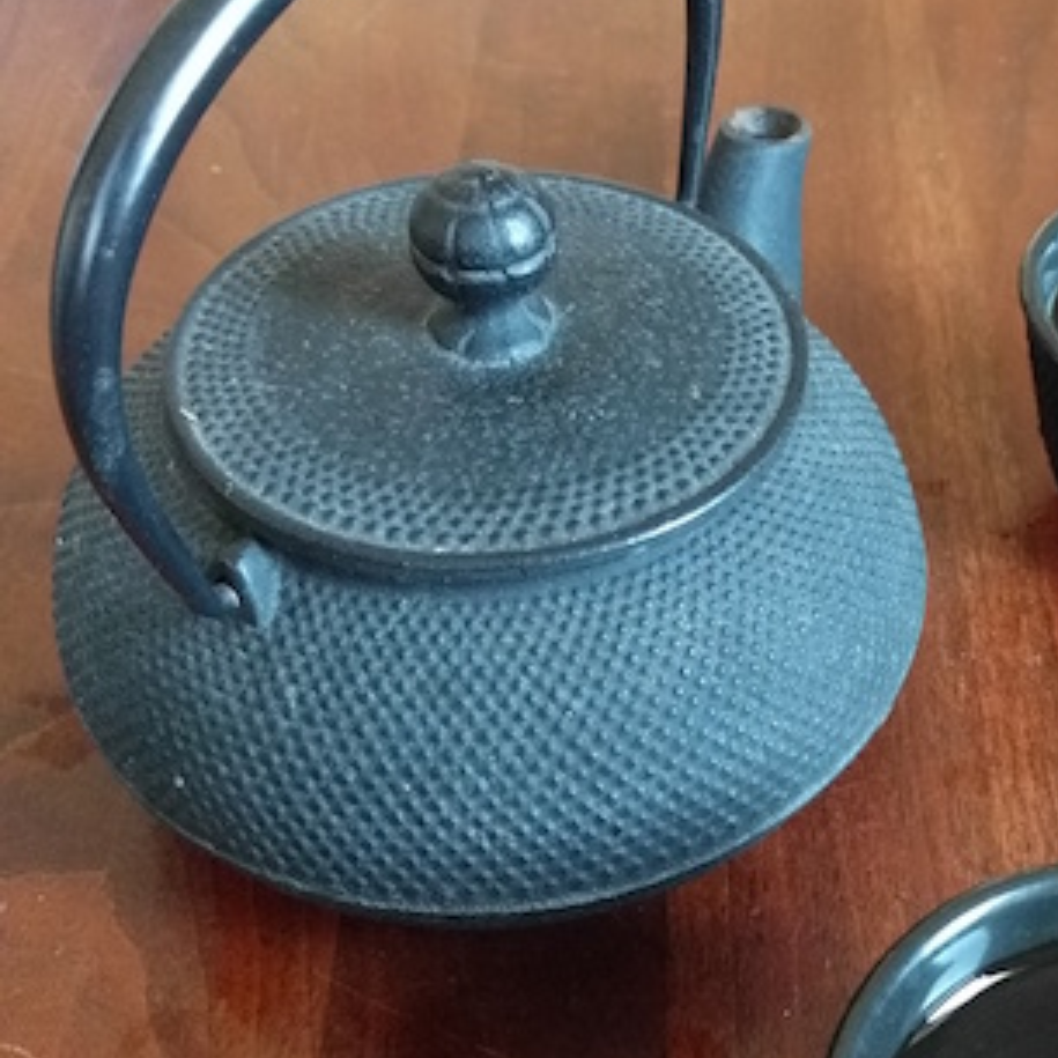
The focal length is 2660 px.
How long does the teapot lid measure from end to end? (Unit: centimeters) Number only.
8.8
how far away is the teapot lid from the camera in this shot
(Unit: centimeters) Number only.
37.3
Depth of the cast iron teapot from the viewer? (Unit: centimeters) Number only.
36.2
